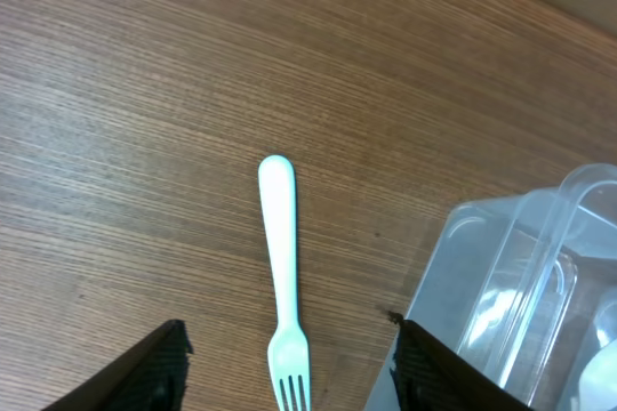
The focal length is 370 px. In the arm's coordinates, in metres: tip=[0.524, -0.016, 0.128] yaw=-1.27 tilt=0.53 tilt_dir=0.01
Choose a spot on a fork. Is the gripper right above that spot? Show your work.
Fork: at (287, 346)
Going straight down, the gripper lands at: (255, 270)
Gap right in the picture ≈ 0.021 m
Gap up in the picture ≈ -0.047 m
Picture right, in the arm's axes = (cos(yaw), sin(yaw)) = (cos(-1.27), sin(-1.27)) = (0.296, -0.955)
Picture up, in the arm's axes = (-sin(yaw), cos(yaw)) = (0.955, 0.296)
Move = gap right * picture right + gap up * picture up = 0.021 * (0.296, -0.955) + (-0.047) * (0.955, 0.296) = (-0.039, -0.034) m
Target = tip + move = (0.524, -0.016) + (-0.039, -0.034) = (0.485, -0.050) m
Distance to move = sqrt((-0.039)^2 + (-0.034)^2) = 0.052 m
Lined up (within 0.02 m)? 0.052 >= 0.02, so no
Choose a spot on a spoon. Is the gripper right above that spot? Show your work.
Spoon: at (611, 375)
Going straight down, the gripper lands at: (255, 270)
Gap right in the picture ≈ 0.245 m
Gap up in the picture ≈ -0.073 m
Picture right, in the arm's axes = (cos(yaw), sin(yaw)) = (cos(-1.27), sin(-1.27)) = (0.296, -0.955)
Picture up, in the arm's axes = (-sin(yaw), cos(yaw)) = (0.955, 0.296)
Move = gap right * picture right + gap up * picture up = 0.245 * (0.296, -0.955) + (-0.073) * (0.955, 0.296) = (0.003, -0.256) m
Target = tip + move = (0.524, -0.016) + (0.003, -0.256) = (0.527, -0.272) m
Distance to move = sqrt(0.003^2 + (-0.256)^2) = 0.256 m
Lined up (within 0.02 m)? 0.256 >= 0.02, so no
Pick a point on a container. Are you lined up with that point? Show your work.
Container: at (520, 240)
Going straight down, the gripper lands at: (255, 270)
Gap right in the picture ≈ 0.184 m
Gap up in the picture ≈ 0.019 m
Picture right, in the arm's axes = (cos(yaw), sin(yaw)) = (cos(-1.27), sin(-1.27)) = (0.296, -0.955)
Picture up, in the arm's axes = (-sin(yaw), cos(yaw)) = (0.955, 0.296)
Move = gap right * picture right + gap up * picture up = 0.184 * (0.296, -0.955) + 0.019 * (0.955, 0.296) = (0.073, -0.170) m
Target = tip + move = (0.524, -0.016) + (0.073, -0.170) = (0.597, -0.186) m
Distance to move = sqrt(0.073^2 + (-0.170)^2) = 0.185 m
Lined up (within 0.02 m)? 0.185 >= 0.02, so no
